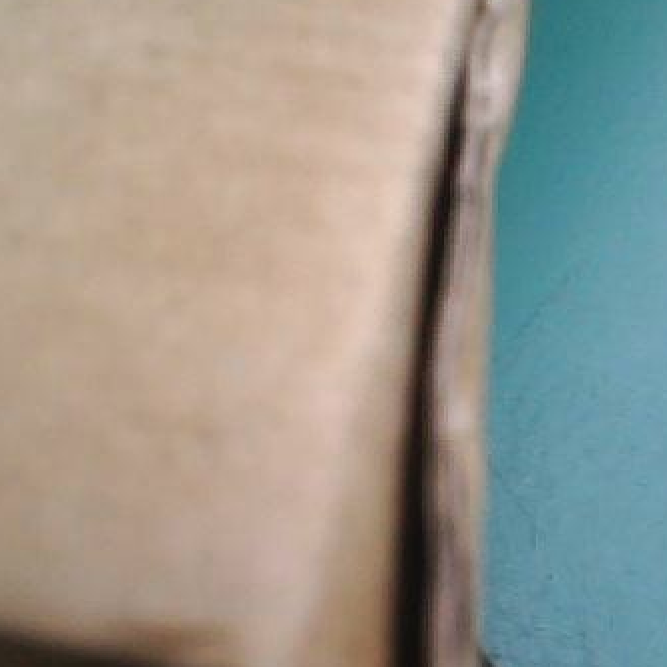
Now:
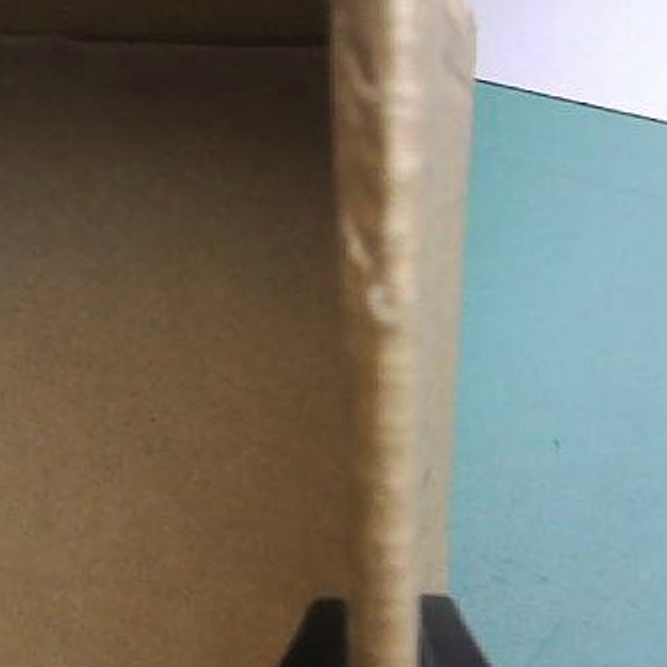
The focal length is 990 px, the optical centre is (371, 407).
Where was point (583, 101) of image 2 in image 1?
out of view
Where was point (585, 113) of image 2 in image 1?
out of view
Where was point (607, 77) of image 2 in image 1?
out of view
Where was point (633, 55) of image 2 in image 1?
out of view
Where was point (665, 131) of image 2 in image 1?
out of view
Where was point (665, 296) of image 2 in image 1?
out of view
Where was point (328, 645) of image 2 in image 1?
on the gripper
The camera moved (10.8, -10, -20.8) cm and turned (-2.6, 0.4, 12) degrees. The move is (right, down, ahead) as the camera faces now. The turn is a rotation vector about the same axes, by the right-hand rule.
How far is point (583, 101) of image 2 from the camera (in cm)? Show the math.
In image 1: out of view, so can't triangulate
Estimated depth ≈ 57.3 cm
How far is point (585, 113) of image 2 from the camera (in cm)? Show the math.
In image 1: out of view, so can't triangulate
Estimated depth ≈ 57.2 cm
